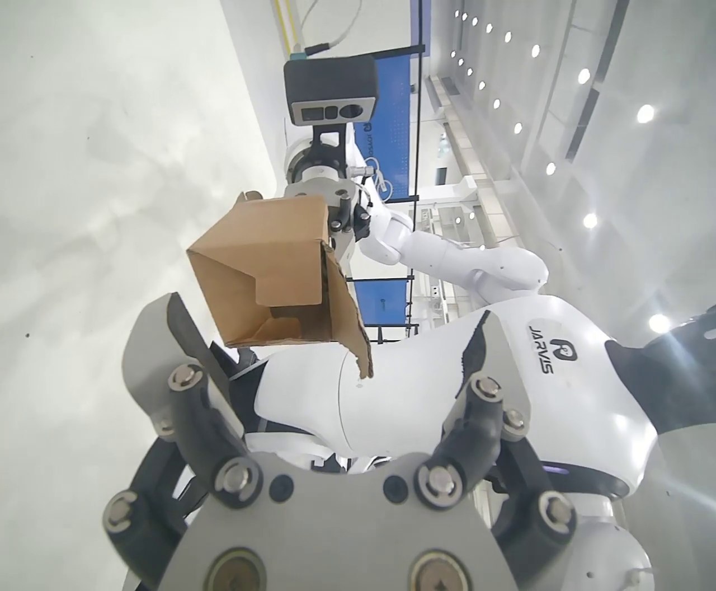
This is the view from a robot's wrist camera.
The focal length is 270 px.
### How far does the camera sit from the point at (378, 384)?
Around 46.0 centimetres.

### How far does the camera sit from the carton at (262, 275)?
Around 16.2 centimetres.

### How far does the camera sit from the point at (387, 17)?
Around 203.4 centimetres.

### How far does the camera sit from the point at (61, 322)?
Around 22.3 centimetres.

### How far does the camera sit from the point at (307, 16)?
Around 210.4 centimetres.

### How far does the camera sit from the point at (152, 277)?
Around 32.4 centimetres.

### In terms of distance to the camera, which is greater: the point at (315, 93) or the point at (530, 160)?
The point at (530, 160) is more distant.

